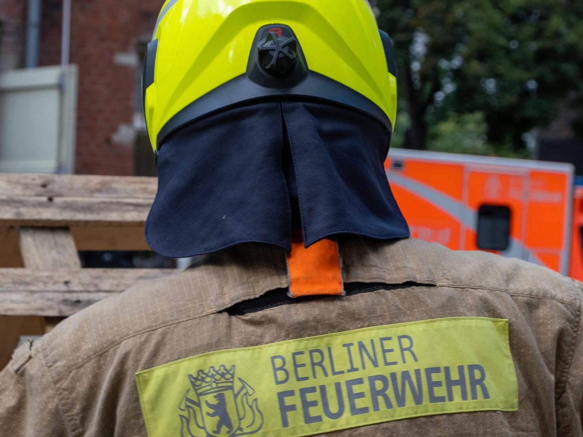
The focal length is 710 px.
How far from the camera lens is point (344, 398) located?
3.50ft

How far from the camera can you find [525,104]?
46.0 feet

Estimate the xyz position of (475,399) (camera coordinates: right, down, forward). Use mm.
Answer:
(290, 286, 1104)

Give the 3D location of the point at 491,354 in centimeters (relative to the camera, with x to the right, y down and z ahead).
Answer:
(32, 22, 113)

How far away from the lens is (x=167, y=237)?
116 centimetres

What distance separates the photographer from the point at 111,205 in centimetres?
217

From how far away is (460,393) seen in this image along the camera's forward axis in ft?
3.61

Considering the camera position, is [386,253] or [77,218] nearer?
[386,253]

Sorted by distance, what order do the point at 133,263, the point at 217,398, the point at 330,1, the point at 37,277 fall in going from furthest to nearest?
1. the point at 133,263
2. the point at 37,277
3. the point at 330,1
4. the point at 217,398

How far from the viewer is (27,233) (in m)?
2.13

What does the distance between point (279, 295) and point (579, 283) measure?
0.58 metres

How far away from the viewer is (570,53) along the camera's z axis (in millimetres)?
14004

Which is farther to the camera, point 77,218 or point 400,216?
point 77,218

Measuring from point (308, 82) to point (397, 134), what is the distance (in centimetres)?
2600

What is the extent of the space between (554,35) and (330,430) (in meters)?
14.0

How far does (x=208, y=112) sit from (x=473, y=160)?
6.79 metres

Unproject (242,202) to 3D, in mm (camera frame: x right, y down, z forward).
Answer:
(-77, -25, 1109)

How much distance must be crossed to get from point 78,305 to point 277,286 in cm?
101

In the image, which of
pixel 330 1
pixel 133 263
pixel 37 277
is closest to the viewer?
pixel 330 1

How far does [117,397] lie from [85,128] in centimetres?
784

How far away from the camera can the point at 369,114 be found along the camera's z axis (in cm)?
125

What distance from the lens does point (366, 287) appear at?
114 cm
